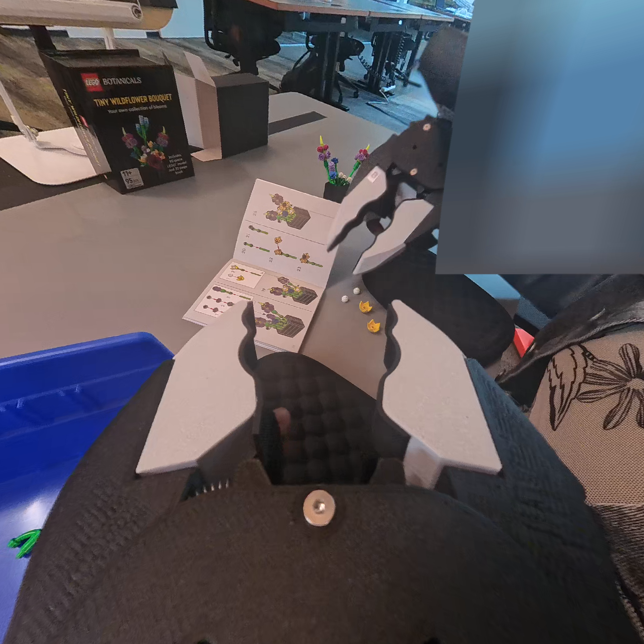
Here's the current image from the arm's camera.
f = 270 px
distance from camera to the grey table at (104,251): 30.5 cm
the spot at (103,138) distance from lens: 32.3 cm
sensor-to-open instruction booklet at (278,244) distance: 32.2 cm
